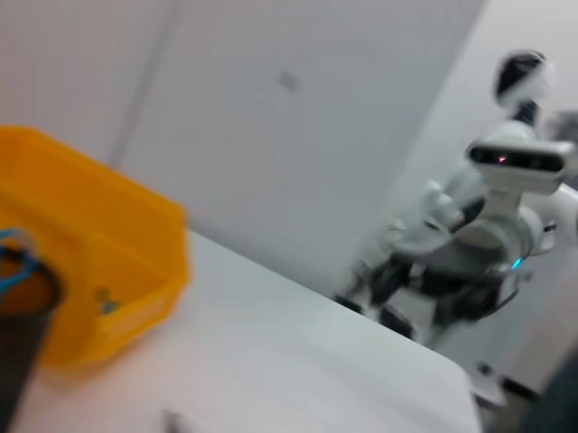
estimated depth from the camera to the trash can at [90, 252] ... 0.376 metres.
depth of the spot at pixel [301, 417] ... 0.492 metres.
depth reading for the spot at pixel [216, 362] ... 0.518 metres.
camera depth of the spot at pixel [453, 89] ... 2.434 metres.
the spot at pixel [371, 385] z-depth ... 0.602 metres.
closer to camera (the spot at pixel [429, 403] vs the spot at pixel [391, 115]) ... The spot at pixel [429, 403].
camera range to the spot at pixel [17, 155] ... 0.544 metres.
